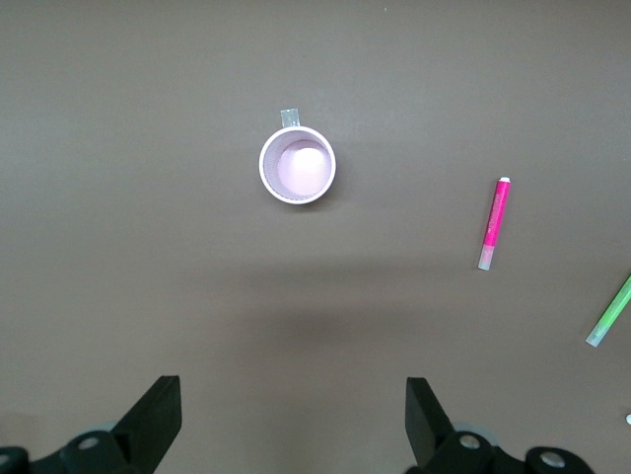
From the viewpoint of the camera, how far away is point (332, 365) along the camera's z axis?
23.11 inches

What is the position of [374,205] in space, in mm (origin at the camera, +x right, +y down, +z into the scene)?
(79, -50, 543)

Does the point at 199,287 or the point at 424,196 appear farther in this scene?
the point at 199,287

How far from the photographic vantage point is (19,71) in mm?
535

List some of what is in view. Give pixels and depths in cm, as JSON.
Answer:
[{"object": "pink cup", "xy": [298, 165], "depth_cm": 53.2}]

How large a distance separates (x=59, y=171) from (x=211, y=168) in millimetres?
228

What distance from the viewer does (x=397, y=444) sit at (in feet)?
1.98

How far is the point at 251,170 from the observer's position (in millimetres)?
543

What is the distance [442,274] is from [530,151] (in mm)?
207

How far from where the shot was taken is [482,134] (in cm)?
52.0

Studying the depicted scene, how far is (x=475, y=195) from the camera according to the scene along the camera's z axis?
53.4 centimetres

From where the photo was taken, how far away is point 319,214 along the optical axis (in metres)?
0.55

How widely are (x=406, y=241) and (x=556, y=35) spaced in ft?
1.08

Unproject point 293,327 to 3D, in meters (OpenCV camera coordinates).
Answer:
(-0.038, 0.130, 0.580)

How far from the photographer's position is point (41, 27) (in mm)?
523

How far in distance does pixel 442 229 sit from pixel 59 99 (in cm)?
57.5

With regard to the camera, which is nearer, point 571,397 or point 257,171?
point 257,171
